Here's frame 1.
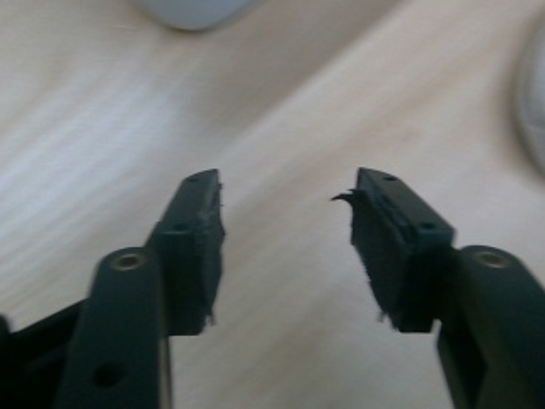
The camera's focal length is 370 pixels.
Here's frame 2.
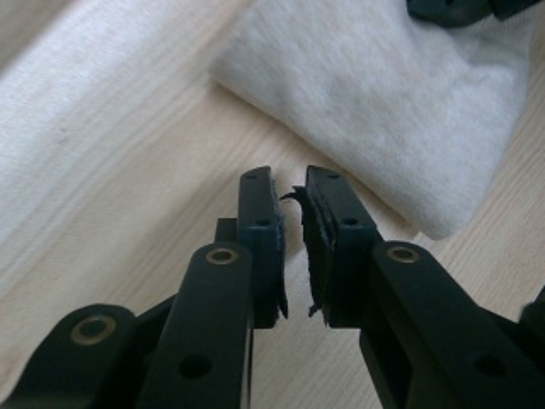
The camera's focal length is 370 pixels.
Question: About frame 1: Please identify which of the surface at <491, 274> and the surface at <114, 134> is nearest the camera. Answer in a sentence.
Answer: The surface at <491, 274> is nearer the lens.

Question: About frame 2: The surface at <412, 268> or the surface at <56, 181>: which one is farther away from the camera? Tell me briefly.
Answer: The surface at <56, 181>, I'd say.

